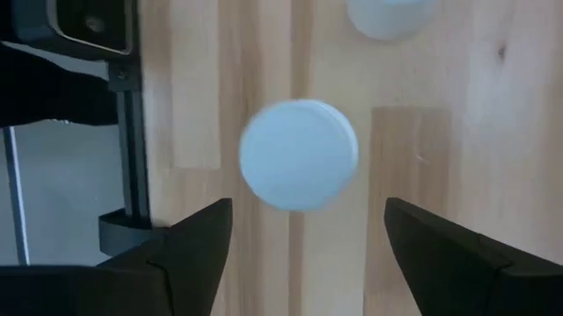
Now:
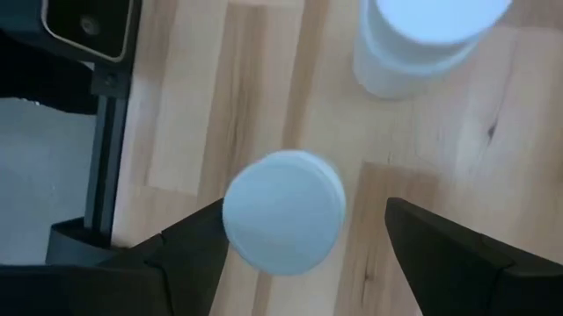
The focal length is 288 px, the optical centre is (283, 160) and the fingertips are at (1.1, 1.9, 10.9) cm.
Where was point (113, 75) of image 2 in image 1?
[124, 68]
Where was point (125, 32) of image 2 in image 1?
[126, 26]
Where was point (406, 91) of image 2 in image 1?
[407, 29]
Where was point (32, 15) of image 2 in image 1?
[44, 22]
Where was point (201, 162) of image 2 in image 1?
[219, 137]
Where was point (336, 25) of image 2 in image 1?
out of view
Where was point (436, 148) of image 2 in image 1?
[445, 82]
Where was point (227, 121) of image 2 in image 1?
[236, 93]
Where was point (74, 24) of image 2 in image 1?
[81, 25]
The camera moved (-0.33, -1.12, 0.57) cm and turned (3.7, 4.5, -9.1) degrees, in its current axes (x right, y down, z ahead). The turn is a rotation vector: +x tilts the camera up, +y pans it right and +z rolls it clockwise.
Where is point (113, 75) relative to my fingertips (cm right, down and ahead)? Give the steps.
Match in image 1: (124, 68)
Lens distortion: small
Without the rotation = (124, 68) rotated by (-3.7, -4.5, 9.1) degrees = (113, 58)
Disparity in y = 58 - 75 = -17 px
Pixels from centre = 58 - 160 = -102 px
Depth = (focal length · move down - pixels from centre · move ahead) / disparity = (288 · (-1.12) - (-102) · 0.57) / (-17) = (-322.56 - (-58.14)) / (-17) = -264.42 / (-17) = 15.6 cm
Right of the camera = (x - centre x) · depth / focal length = (113 - 283) · 15.6 / 288 = -9.2 cm
Down from the camera = (y - centre y) · depth / focal length = (75 - 160) · 15.6 / 288 = -4.6 cm
Offset = (right, down, depth) - fingertips = (-9.2, -4.6, 15.6) - (1.1, 1.9, 10.9) = (-10.3, -6.5, 4.7) cm
Would the fingertips close on that exact spot? no
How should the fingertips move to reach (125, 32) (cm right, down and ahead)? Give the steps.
Match in image 1: (126, 26)
Lens distortion: small, but the parallax is too slight for a reliable depth
Estimated depth ≈ 15.8 cm
Right of the camera ≈ -8.8 cm
Down from the camera ≈ -7.1 cm
Offset = (right, down, depth) - fingertips = (-8.8, -7.1, 15.8) - (1.1, 1.9, 10.9) = (-9.9, -9.0, 4.9) cm
Would the fingertips close on that exact spot? no
